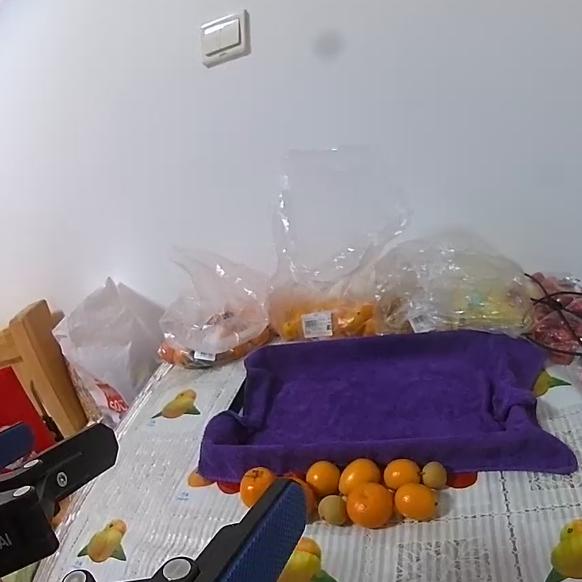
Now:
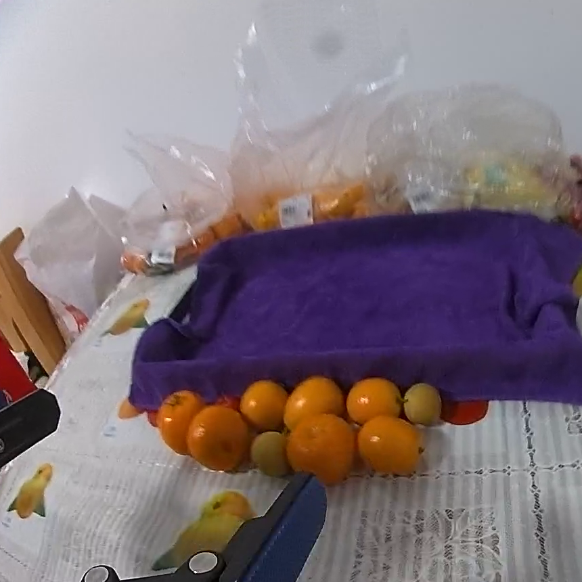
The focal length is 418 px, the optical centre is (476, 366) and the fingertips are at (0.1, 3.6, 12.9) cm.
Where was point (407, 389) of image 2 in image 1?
[424, 465]
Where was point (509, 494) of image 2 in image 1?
[494, 529]
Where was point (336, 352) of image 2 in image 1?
[371, 442]
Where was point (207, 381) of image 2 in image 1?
[274, 460]
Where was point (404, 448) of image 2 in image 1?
[425, 504]
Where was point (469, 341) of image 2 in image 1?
[461, 433]
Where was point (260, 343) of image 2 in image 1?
[306, 433]
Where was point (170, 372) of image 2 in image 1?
[243, 453]
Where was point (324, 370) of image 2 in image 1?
[365, 454]
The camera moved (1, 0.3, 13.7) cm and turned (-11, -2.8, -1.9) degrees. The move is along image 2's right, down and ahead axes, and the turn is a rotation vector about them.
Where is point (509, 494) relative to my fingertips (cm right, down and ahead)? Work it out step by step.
Same point in image 1: (494, 529)
Lens distortion: too large to triangulate
Estimated depth ≈ 22.1 cm
Right of the camera ≈ 1.8 cm
Down from the camera ≈ 7.0 cm
Offset = (right, down, depth) − fingertips = (1.8, 7.0, 22.1) − (0.1, 3.6, 12.9) = (1.7, 3.4, 9.2) cm
Between the fingers? no
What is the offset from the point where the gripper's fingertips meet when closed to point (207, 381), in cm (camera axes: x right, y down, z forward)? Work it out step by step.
Same point in image 1: (274, 460)
Lens distortion: too large to triangulate
Estimated depth ≈ 25.5 cm
Right of the camera ≈ -19.3 cm
Down from the camera ≈ 1.1 cm
Offset = (right, down, depth) − fingertips = (-19.3, 1.1, 25.5) − (0.1, 3.6, 12.9) = (-19.4, -2.5, 12.6) cm
Between the fingers? no
